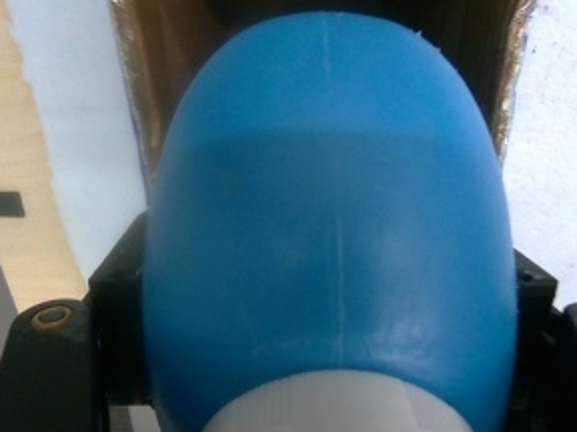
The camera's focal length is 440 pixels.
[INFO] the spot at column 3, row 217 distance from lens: 32.5 cm
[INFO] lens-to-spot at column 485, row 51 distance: 11.7 cm
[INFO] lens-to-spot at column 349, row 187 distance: 6.3 cm
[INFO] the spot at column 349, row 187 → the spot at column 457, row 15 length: 10.1 cm
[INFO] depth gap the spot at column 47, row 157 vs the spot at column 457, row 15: 16.9 cm
